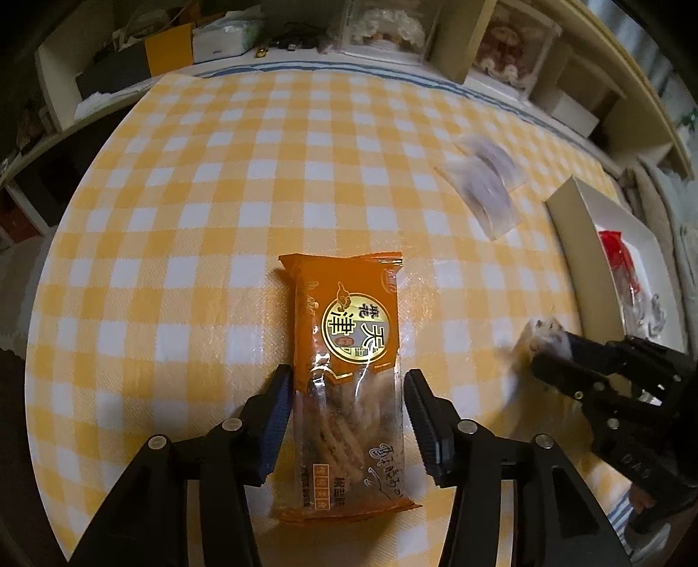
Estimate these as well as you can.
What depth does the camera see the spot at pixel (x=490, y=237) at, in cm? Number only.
21.4

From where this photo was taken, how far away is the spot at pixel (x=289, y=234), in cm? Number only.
18.0

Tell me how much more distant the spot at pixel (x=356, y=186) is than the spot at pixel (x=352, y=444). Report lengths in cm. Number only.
8.0

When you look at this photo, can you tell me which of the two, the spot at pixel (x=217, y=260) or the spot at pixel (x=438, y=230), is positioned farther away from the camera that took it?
spot at pixel (x=438, y=230)

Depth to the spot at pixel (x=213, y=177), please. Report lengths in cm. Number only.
18.1

